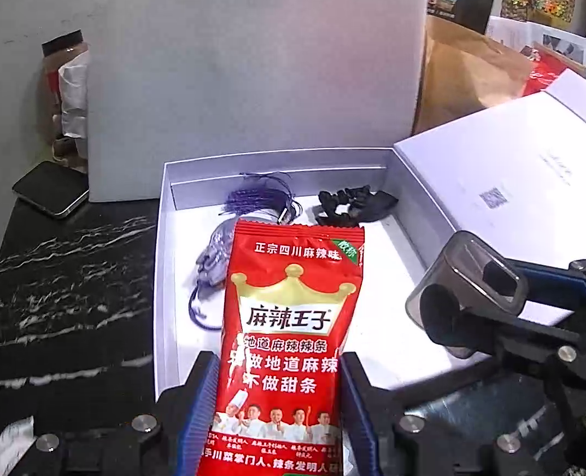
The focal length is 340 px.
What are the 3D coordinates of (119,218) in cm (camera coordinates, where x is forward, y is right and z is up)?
(31.5, -17.9, 2.3)

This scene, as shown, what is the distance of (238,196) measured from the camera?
0.32 metres

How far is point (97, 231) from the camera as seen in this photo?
0.989 ft

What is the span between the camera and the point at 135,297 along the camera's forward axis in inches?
9.90

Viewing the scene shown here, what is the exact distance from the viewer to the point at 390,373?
0.719 feet

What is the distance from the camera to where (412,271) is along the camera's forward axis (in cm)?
28.6

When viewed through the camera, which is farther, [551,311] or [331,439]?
[551,311]

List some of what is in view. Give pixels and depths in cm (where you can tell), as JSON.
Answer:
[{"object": "black marbled table", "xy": [63, 309], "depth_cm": 23.5}, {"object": "phone", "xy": [49, 188], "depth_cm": 33.4}, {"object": "red snack packet", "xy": [282, 352], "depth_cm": 11.6}, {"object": "open white box", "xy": [166, 221]}, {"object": "white foam sheet", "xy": [254, 79], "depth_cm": 29.4}]

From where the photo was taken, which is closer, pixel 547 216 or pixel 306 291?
pixel 306 291

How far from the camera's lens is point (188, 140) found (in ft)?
1.03

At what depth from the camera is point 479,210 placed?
0.800 feet

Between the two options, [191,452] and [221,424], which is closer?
[191,452]

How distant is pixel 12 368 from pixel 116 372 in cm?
10.4

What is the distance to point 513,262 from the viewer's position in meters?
0.13

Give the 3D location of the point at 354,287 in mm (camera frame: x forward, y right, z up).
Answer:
(135, 25, -20)

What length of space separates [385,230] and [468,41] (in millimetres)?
239

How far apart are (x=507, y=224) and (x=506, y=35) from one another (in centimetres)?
38.8

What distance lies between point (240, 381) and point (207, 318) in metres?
0.14
